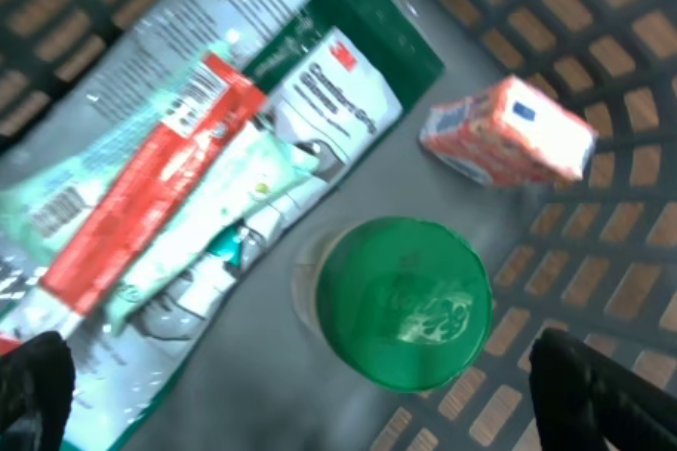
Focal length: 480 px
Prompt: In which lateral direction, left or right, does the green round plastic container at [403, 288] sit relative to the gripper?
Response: right

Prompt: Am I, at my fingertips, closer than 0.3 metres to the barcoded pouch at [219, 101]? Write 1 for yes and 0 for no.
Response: 1

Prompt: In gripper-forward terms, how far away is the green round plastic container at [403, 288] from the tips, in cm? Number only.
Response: 5.8

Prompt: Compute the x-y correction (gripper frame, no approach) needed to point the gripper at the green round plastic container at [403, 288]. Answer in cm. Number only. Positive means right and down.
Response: [3.4, 2.8]

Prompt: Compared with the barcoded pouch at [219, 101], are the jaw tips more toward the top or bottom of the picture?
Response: bottom

